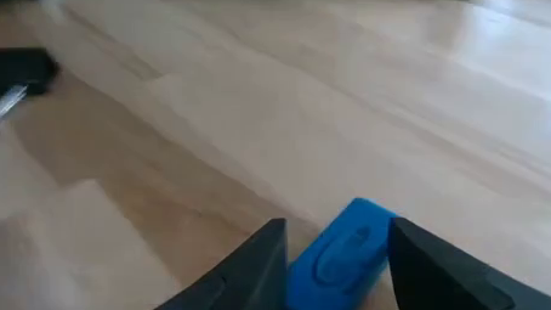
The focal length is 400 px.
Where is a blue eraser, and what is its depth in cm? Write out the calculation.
Position in the image: (338, 264)
Endpoints: (311, 243), (372, 285)
Size in the image = √((372 - 311)² + (285 - 243)²) = 74 px
Physical size ≈ 2.0 cm
Depth = focal length × physical size / size in the image = 400 × 2.0 / 74 = 10.8 cm
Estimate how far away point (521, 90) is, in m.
0.188
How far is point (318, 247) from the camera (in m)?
0.108
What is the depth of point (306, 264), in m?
0.104
